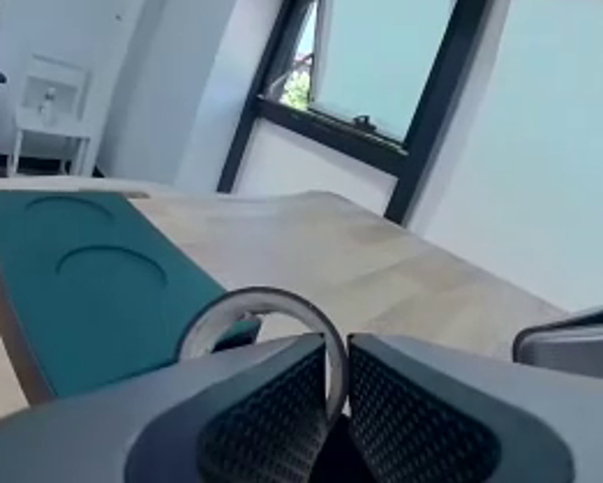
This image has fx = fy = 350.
camera to the teal box @ [105, 287] distance pls
Use mm.
I'd estimate 239 mm.
camera to the spot at [423, 31] distance pls
Use mm.
I'd estimate 1280 mm.
camera to the spot at [502, 167] distance pls
Use mm.
I'd estimate 1074 mm.
camera to the spot at [144, 8] distance pls
Use mm.
I'd estimate 1804 mm.
camera to the spot at [458, 336] distance pls
Use mm.
I'd estimate 479 mm.
camera to the spot at [412, 324] distance pls
Use mm.
I'd estimate 476 mm.
